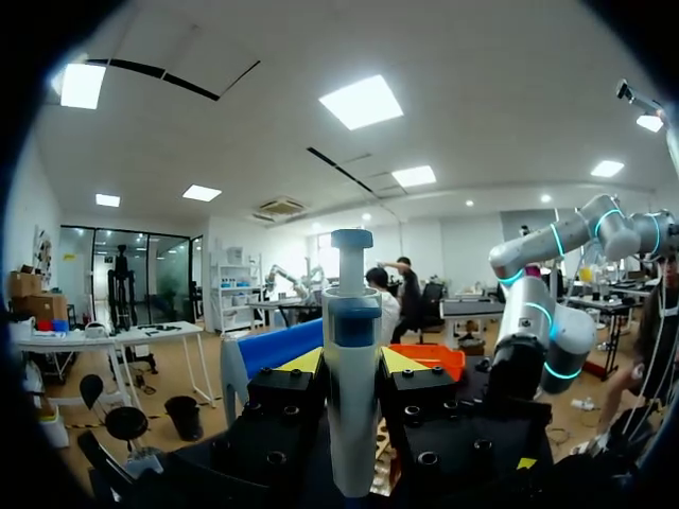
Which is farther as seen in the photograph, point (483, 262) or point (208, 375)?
point (483, 262)

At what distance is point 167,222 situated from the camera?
4103mm

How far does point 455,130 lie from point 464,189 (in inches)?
69.19

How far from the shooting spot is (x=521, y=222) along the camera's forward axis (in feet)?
14.183

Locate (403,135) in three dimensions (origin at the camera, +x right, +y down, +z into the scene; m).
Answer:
(0.594, -1.463, 2.176)

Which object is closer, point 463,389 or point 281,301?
point 463,389

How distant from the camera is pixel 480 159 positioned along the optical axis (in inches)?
99.81

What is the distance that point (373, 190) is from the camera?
3.866m

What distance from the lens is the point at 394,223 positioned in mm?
5685

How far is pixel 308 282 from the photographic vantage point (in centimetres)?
347.2

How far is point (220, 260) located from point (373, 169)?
3.659 m

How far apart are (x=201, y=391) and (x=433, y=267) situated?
201.26 inches

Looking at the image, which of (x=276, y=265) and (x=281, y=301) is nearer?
(x=276, y=265)

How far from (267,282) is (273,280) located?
0.293 ft

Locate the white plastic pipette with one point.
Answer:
(350, 372)

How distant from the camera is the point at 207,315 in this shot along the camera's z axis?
4150mm

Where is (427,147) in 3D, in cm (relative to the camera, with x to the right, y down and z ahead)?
(95.0, -146.5, 241.8)

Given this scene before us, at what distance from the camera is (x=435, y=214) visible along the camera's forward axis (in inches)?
199.54
